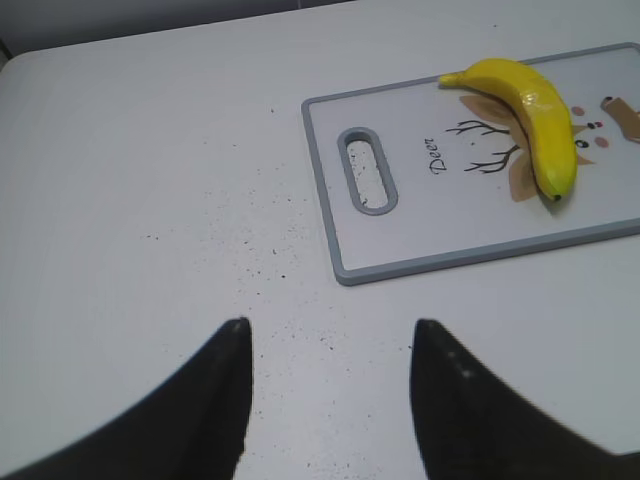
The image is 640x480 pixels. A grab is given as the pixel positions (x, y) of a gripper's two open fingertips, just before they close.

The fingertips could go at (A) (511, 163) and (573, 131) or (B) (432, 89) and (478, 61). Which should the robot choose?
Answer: A

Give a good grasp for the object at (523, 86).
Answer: [[498, 155], [591, 145]]

